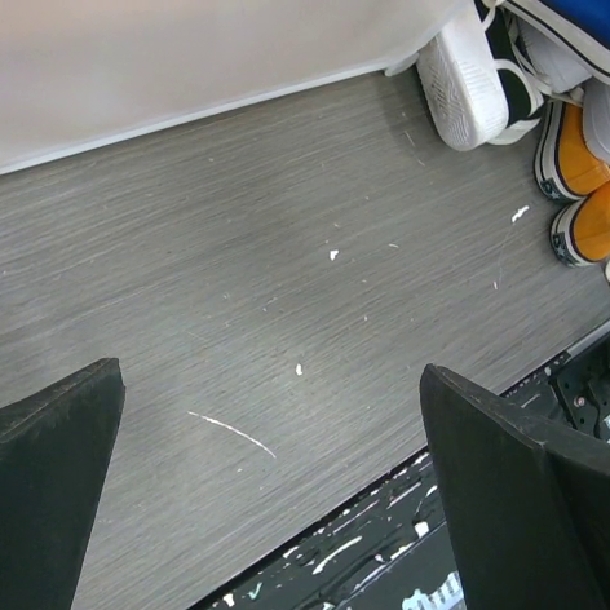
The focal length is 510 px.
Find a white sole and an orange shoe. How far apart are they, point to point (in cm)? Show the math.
White sole: at (454, 65), depth: about 43.0 cm
Orange shoe: at (569, 173), depth: about 51.9 cm
Gap in the image plane: about 16.5 cm
Depth gap = 51.9 - 43.0 = 8.9 cm
Total distance = sqrt(gap in the image plane^2 + depth gap^2) = sqrt(16.5^2 + 8.9^2) = 18.7 cm
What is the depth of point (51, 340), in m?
0.35
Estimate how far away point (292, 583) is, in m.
0.39
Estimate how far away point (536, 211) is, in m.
0.55
